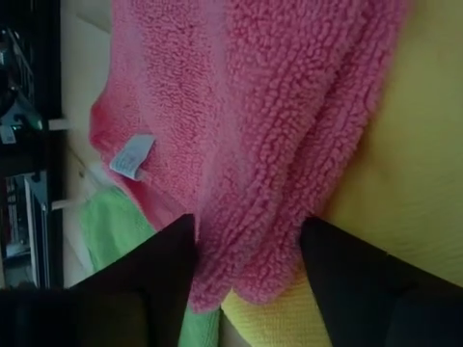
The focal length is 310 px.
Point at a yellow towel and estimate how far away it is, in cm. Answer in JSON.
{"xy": [432, 199], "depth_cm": 9.2}
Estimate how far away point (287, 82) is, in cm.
8.6
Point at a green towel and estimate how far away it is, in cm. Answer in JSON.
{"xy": [118, 229], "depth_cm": 27.3}
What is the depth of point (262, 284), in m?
0.107
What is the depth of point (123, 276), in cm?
6.2
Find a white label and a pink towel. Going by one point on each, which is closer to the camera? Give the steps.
White label: pixel (128, 159), depth ~ 16.4 cm
Pink towel: pixel (246, 77), depth ~ 9.0 cm
Compare the depths: 9.0 < 16.4
Closer to the camera: pink towel
